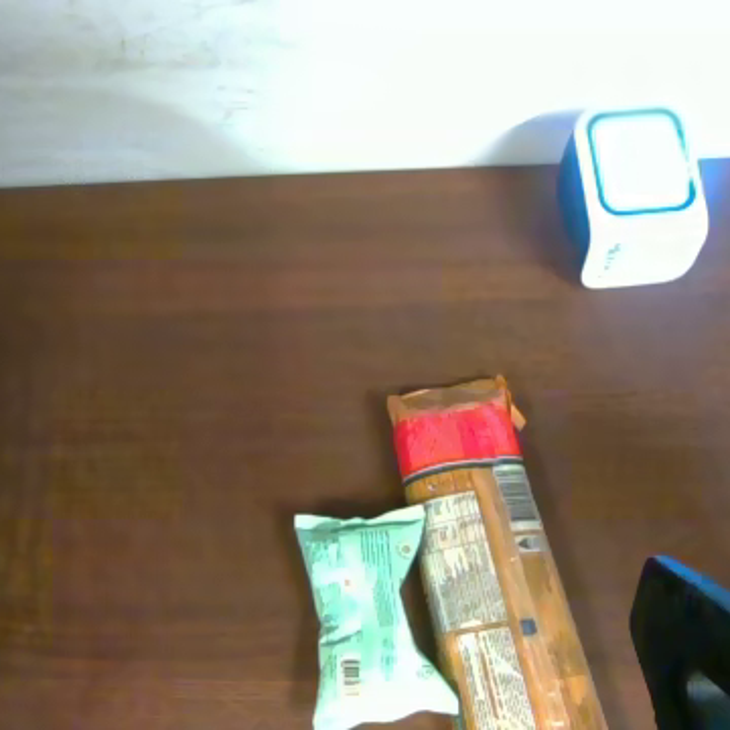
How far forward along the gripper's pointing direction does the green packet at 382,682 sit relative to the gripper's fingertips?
192 mm.
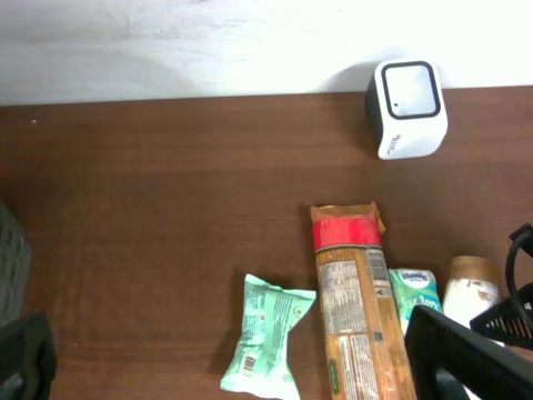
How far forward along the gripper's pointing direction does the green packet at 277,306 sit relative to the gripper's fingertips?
245 mm.
